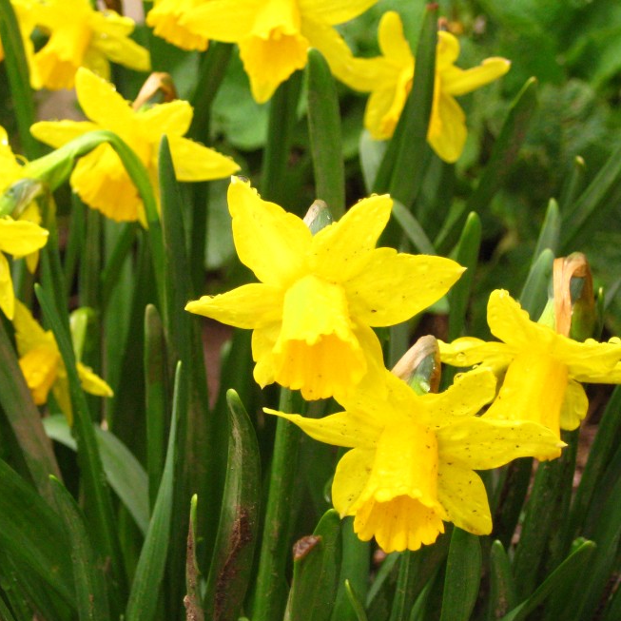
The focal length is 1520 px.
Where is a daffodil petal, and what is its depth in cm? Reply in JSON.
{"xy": [494, 442], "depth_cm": 28.4}
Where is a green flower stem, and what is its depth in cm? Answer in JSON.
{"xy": [272, 558], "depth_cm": 32.2}
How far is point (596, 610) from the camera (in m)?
0.391
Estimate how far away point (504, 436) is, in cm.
28.1
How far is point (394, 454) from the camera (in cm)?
28.5
